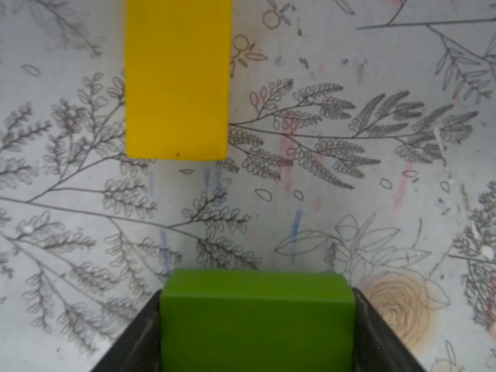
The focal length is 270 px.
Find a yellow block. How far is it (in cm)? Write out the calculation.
Pixel: (177, 36)
Opposite edges: (125, 36), (231, 36)
Span in pixels = 231 - 125 = 106 px
Physical span ~ 2.9 cm
Distance from the camera = focal length * physical span / span in pixels = 270 * 2.9 / 106 = 7.4 cm
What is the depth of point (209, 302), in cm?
8.0
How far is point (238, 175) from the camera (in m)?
0.098
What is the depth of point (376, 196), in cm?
10.4
